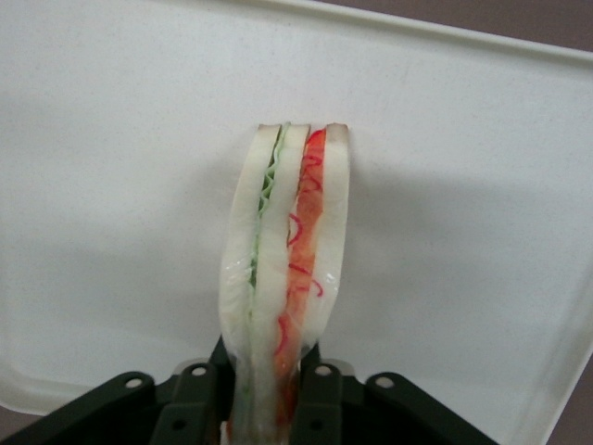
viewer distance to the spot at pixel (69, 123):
19.1cm
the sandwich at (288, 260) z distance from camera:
13.2cm
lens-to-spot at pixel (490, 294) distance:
21.5cm
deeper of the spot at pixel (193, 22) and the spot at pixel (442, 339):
The spot at pixel (442, 339)
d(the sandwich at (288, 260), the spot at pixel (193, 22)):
12.9cm
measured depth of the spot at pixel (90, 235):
21.1cm
